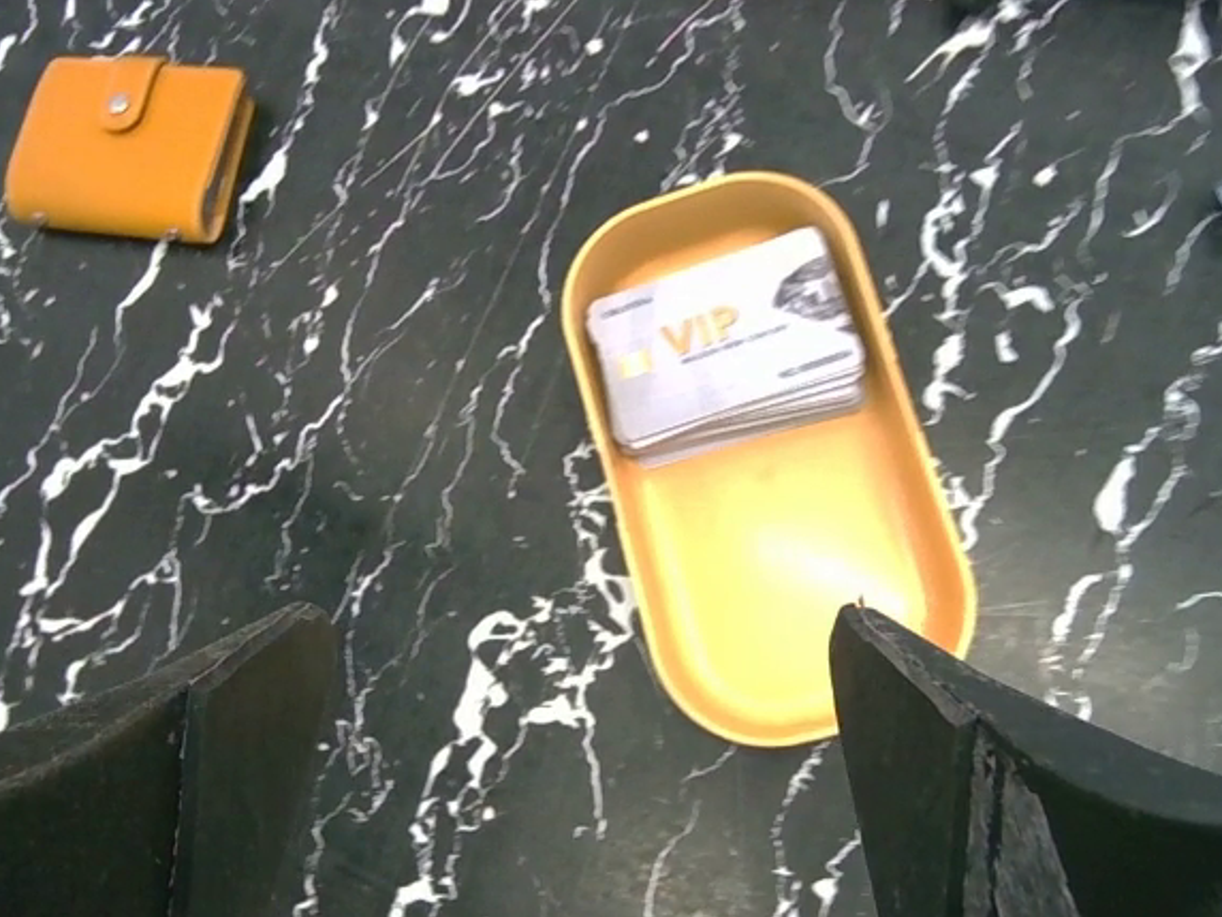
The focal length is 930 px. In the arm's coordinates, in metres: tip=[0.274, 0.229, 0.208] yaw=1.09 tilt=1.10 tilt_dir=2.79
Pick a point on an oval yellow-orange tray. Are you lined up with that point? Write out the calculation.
Oval yellow-orange tray: at (793, 526)
Going straight down, the gripper lands at: (718, 674)
Gap right in the picture ~ 0.028 m
Gap up in the picture ~ 0.052 m
Picture right, in the arm's axes = (cos(yaw), sin(yaw)) = (cos(1.09), sin(1.09)) = (0.462, 0.887)
Picture up, in the arm's axes = (-sin(yaw), cos(yaw)) = (-0.887, 0.462)
Move = gap right * picture right + gap up * picture up = 0.028 * (0.462, 0.887) + 0.052 * (-0.887, 0.462) = (-0.033, 0.049) m
New position = tip + move = (0.274, 0.229) + (-0.033, 0.049) = (0.241, 0.278) m
Length of the move = sqrt((-0.033)**2 + 0.049**2) = 0.059 m
Lined up (within 0.02 m)? 0.059 >= 0.02, so no
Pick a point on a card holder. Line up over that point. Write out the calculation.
Card holder: at (127, 148)
Going straight down, the gripper lands at: (718, 674)
Gap right in the picture ~ -0.253 m
Gap up in the picture ~ 0.231 m
Picture right, in the arm's axes = (cos(yaw), sin(yaw)) = (cos(1.09), sin(1.09)) = (0.462, 0.887)
Picture up, in the arm's axes = (-sin(yaw), cos(yaw)) = (-0.887, 0.462)
Move = gap right * picture right + gap up * picture up = -0.253 * (0.462, 0.887) + 0.231 * (-0.887, 0.462) = (-0.322, -0.118) m
New position = tip + move = (0.274, 0.229) + (-0.322, -0.118) = (-0.048, 0.111) m
Length of the move = sqrt((-0.322)**2 + (-0.118)**2) = 0.343 m
Lined up before moving (within 0.02 m)? 0.343 >= 0.02, so no
